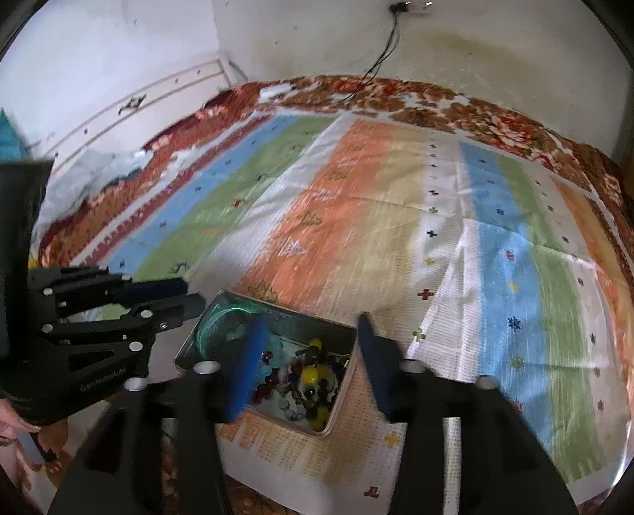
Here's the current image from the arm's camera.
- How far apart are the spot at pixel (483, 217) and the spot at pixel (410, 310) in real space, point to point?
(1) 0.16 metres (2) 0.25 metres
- 2
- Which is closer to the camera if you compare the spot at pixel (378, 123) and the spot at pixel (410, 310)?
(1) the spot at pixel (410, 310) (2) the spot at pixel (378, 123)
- 1
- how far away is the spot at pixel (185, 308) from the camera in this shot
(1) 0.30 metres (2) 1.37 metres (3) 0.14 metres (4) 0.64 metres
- 3
